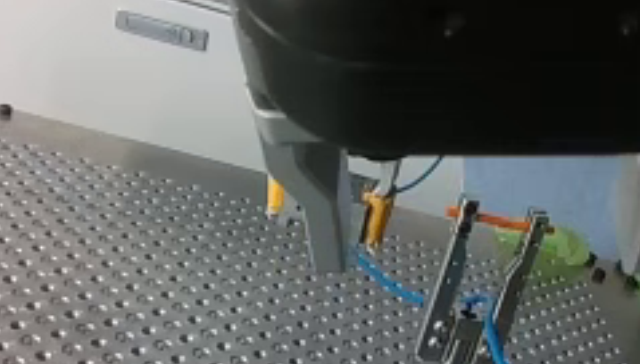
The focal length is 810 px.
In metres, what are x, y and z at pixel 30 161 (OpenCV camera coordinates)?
(-0.204, -0.013, 0.613)

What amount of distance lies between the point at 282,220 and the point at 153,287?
0.146 metres

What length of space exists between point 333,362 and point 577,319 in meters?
0.217

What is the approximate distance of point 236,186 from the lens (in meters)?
0.659

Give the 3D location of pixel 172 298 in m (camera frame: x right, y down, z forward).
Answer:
(-0.085, 0.068, 0.484)

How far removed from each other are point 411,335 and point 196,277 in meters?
0.138

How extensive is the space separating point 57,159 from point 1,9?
23.02 inches

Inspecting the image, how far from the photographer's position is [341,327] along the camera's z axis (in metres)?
0.495

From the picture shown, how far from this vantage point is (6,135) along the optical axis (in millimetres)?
646

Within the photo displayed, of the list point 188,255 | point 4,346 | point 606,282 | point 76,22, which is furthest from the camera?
point 76,22

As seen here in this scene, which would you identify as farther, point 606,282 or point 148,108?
point 148,108

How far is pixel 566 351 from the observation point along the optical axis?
20.90 inches

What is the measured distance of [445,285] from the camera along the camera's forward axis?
0.909 ft

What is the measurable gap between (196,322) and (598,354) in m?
0.271

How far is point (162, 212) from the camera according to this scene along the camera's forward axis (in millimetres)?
584

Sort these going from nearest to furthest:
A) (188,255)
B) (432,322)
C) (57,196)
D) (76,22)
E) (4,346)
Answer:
(432,322), (4,346), (188,255), (57,196), (76,22)

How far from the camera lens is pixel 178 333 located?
0.453 metres

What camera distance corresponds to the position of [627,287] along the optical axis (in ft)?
2.158

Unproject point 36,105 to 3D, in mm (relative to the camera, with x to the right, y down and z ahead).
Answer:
(-382, -102, 1176)

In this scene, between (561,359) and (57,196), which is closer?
(561,359)

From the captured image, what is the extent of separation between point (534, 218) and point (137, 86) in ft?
3.119

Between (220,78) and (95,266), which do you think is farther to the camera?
(220,78)

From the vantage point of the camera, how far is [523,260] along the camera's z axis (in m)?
0.273
